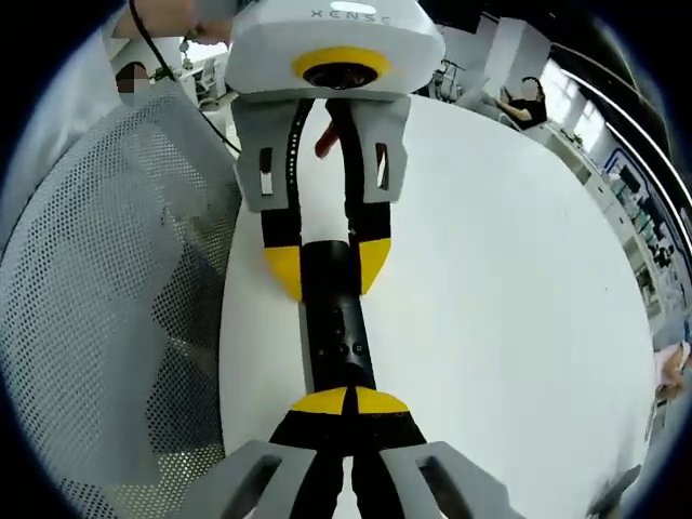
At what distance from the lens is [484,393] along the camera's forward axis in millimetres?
141

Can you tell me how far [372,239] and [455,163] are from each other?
0.870 ft

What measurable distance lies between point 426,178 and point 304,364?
10.08 inches

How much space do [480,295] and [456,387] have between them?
0.290 feet

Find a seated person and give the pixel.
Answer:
[526,104]

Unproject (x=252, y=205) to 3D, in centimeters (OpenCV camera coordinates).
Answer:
(-5.7, -4.1, 12.4)

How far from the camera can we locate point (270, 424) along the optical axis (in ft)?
0.402

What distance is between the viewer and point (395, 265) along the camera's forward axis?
0.633ft

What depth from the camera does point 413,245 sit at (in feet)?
0.674

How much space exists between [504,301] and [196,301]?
28.8 centimetres

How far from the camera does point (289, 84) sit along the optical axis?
69 mm

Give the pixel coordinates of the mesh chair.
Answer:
(118, 291)

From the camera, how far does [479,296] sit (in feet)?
0.606

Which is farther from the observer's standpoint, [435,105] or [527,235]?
[435,105]

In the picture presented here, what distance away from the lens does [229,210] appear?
0.718 feet

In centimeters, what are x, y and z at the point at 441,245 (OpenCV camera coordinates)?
(9.3, -2.8, 20.9)

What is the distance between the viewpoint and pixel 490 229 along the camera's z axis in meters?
0.231

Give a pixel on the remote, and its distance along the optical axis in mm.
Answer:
(337, 334), 151 mm

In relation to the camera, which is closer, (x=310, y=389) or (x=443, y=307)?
(x=310, y=389)

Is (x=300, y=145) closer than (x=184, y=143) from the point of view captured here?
No
